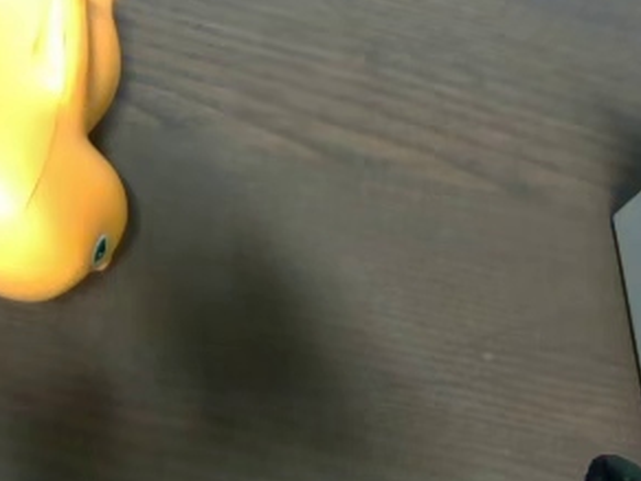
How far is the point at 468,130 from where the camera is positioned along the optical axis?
35.5cm

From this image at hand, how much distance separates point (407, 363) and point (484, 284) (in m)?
0.054

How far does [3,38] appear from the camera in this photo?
0.237 meters

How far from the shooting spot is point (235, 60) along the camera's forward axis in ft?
1.118

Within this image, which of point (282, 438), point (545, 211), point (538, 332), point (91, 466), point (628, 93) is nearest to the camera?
point (91, 466)

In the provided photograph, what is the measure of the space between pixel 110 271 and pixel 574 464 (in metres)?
0.192

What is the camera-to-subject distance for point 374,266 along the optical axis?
0.303 m

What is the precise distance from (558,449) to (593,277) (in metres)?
0.083

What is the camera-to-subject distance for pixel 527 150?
0.358 meters

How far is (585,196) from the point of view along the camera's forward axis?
353 mm

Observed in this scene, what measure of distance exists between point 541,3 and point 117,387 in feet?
1.040

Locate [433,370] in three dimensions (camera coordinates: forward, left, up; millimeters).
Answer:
(287, -43, -51)

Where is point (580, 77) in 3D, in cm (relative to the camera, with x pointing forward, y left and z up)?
(39.4, -13.5, 8.5)

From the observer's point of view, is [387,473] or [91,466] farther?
[387,473]

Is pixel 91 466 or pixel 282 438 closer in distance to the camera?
pixel 91 466

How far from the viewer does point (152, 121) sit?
31.1 centimetres

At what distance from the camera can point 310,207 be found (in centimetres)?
31.0

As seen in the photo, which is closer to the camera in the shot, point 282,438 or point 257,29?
point 282,438

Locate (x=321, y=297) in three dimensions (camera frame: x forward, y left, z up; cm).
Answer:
(29.0, 0.0, -2.3)

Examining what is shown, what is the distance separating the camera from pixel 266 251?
29.3 cm

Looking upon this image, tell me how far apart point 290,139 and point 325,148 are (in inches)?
0.65

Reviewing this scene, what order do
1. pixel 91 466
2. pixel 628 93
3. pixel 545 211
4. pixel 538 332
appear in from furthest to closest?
pixel 628 93 → pixel 545 211 → pixel 538 332 → pixel 91 466

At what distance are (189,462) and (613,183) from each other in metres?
0.242
